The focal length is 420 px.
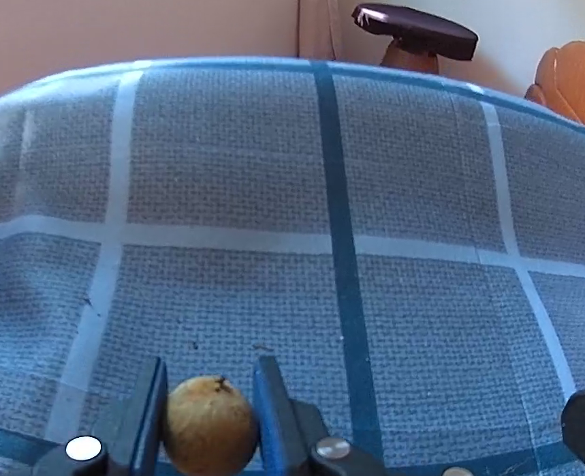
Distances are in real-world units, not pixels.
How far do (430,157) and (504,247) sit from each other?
0.211ft

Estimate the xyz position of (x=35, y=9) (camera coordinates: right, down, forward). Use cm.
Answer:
(-58.7, -57.7, 76.3)

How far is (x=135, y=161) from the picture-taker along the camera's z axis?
0.186 metres

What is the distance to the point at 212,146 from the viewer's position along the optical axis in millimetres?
195

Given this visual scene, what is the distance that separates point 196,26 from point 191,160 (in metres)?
1.420

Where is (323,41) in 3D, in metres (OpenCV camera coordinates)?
(0.210, -1.082, 2.143)

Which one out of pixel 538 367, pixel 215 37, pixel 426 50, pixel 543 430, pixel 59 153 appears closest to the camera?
pixel 543 430

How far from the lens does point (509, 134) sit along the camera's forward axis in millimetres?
228

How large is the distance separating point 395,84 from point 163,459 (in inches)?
8.54

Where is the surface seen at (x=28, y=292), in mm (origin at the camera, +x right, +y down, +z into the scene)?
(-111, 22, 150)

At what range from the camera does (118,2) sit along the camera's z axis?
3.273 feet

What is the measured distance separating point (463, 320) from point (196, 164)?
0.469ft

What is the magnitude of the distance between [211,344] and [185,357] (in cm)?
1.1

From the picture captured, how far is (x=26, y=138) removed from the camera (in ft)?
0.600

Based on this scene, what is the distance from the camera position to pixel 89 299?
153 millimetres

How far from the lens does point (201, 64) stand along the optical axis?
0.700 feet

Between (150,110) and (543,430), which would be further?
(150,110)

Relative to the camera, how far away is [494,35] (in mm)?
1943

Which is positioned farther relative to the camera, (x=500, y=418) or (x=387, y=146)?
(x=387, y=146)

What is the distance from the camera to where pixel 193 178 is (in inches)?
7.42

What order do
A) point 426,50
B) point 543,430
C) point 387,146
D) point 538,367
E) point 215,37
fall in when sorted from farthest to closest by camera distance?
1. point 426,50
2. point 215,37
3. point 387,146
4. point 538,367
5. point 543,430

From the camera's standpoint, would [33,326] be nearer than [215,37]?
Yes

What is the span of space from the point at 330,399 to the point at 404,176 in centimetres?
12.1
